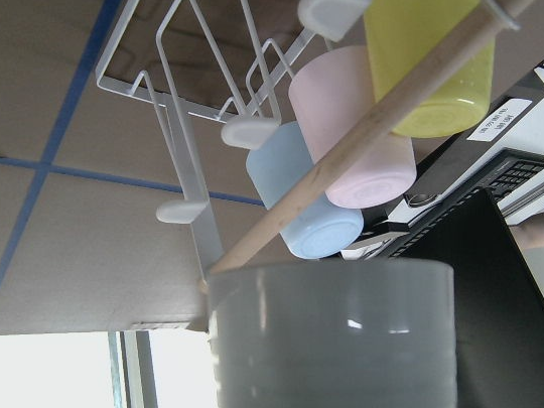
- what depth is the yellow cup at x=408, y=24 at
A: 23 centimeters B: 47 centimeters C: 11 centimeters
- A: 23 centimeters
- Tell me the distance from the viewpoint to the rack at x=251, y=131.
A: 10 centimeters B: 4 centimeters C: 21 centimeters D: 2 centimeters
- C: 21 centimeters
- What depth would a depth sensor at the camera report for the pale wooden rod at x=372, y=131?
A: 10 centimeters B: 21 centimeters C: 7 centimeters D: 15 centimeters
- B: 21 centimeters
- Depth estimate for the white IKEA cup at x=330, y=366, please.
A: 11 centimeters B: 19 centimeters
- A: 11 centimeters
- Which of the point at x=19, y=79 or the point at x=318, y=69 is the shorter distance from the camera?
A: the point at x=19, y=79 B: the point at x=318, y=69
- B: the point at x=318, y=69
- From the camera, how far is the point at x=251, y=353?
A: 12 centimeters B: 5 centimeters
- A: 12 centimeters
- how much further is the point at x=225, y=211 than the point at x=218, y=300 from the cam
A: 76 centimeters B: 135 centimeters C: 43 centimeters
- C: 43 centimeters
